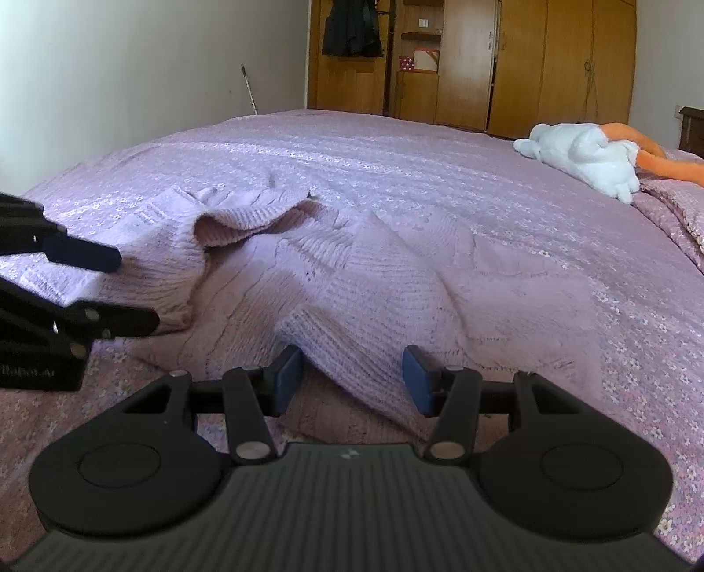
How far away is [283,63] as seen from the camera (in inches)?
105.98

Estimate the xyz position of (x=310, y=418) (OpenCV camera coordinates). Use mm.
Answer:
(-17, 63, 133)

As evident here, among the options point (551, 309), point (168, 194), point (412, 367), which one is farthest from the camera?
point (168, 194)

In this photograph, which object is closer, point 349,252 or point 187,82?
point 349,252

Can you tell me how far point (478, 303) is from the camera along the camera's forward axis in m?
0.233

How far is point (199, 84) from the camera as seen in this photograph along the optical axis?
191.3 centimetres

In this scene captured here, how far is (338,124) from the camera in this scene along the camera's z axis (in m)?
1.000

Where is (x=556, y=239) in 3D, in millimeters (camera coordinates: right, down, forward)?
(262, -44, 354)

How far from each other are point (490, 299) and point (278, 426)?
18.3 cm

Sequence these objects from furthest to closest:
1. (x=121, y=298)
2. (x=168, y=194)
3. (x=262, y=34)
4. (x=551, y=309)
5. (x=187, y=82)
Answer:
1. (x=262, y=34)
2. (x=187, y=82)
3. (x=168, y=194)
4. (x=551, y=309)
5. (x=121, y=298)

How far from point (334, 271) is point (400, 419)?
95mm

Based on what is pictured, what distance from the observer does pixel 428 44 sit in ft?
7.802

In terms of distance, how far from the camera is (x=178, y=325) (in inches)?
6.49

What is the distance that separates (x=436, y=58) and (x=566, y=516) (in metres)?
2.995

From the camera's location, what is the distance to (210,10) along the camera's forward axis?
1663 millimetres

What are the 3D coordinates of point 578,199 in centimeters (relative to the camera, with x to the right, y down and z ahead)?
(46.6, -15.2, 53.7)

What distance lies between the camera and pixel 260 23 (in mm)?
2190

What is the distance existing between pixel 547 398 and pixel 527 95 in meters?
2.785

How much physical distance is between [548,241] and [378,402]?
0.330m

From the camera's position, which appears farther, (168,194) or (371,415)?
(168,194)

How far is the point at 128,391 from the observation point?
14.5cm

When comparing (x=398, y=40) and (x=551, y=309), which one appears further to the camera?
(x=398, y=40)

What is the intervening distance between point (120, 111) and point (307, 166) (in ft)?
5.800
